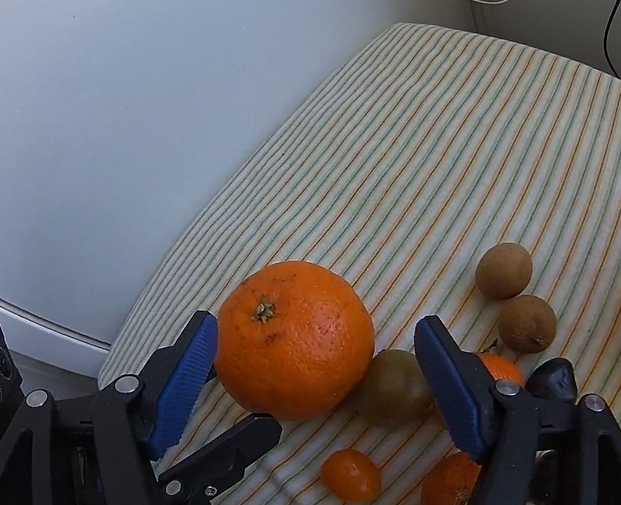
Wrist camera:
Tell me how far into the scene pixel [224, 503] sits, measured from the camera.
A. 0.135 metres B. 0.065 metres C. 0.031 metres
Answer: A.
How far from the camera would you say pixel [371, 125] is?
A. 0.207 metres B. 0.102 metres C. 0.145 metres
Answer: A.
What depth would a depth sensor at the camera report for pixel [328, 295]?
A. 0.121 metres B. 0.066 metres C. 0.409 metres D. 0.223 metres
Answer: A.
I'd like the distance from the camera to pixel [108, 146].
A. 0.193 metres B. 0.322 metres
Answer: A.
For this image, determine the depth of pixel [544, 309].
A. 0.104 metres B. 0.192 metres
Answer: A.
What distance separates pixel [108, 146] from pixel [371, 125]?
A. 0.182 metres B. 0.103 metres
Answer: A.
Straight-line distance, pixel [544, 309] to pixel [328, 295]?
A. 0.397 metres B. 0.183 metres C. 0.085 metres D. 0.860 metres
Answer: C.
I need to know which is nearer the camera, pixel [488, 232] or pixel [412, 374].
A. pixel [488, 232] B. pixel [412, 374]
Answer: B.
